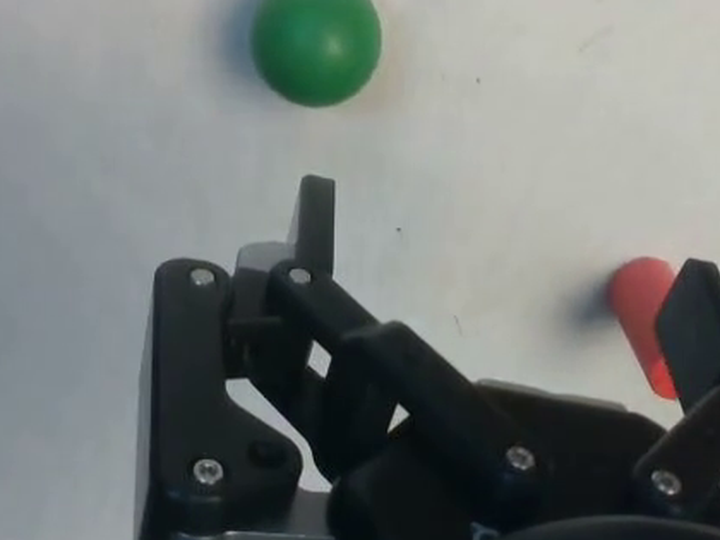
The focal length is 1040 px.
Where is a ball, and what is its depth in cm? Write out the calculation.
Pixel: (314, 28)
Edge pixels: (252, 38), (379, 38)
Apparent span = 379 − 252 = 127 px
Actual span ≈ 4.1 cm
Distance = focal length × actual span ÷ apparent span = 1040 × 4.1 ÷ 127 = 33.6 cm
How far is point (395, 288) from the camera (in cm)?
43.9
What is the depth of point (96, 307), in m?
0.435
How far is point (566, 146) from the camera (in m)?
0.406
